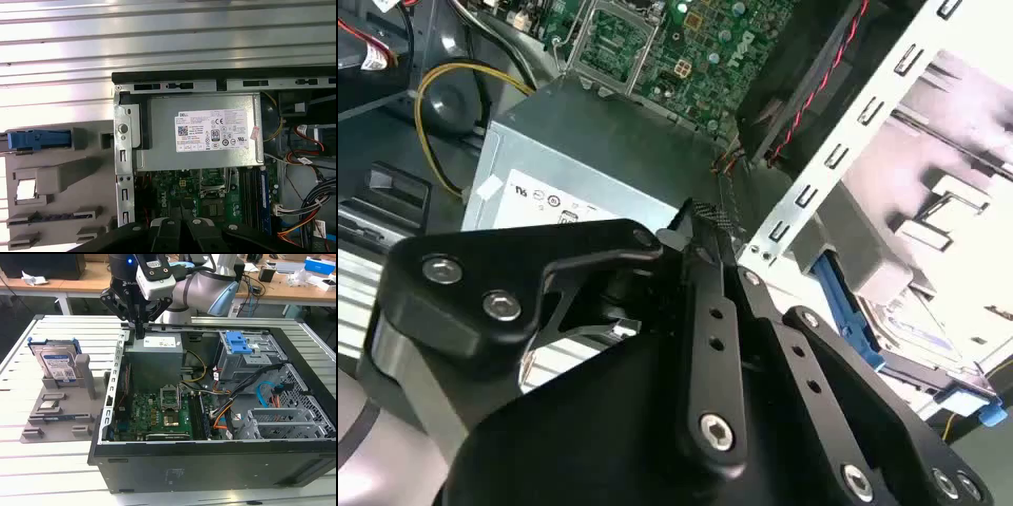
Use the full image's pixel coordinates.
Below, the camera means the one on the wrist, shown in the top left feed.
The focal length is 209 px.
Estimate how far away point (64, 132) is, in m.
0.32
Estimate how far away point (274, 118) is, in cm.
36.7
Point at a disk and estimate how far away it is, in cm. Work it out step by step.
Position in the image: (39, 140)
Opposite edges: (39, 130), (39, 150)
Size in pixels = 150 − 130 = 20 px
Real size ≈ 2.5 cm
Depth = focal length × real size / size in pixels = 209 × 2.5 / 20 = 26.1 cm
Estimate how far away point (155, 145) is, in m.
0.22
